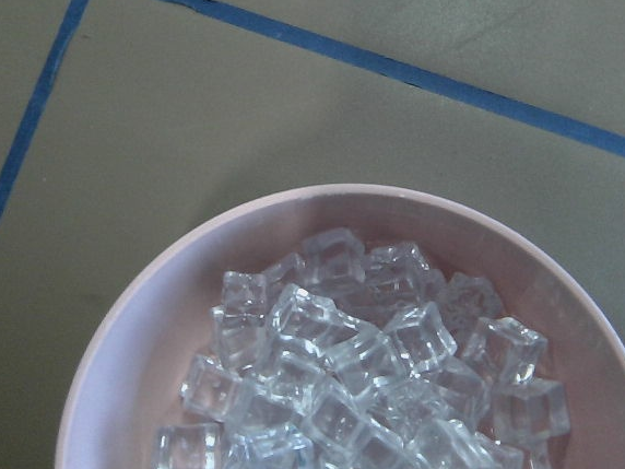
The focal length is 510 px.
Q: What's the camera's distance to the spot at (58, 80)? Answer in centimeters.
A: 28.6 centimeters.
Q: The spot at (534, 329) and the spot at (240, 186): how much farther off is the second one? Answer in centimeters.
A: 6.7 centimeters.
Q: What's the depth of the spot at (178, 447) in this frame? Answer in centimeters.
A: 22.2 centimeters.
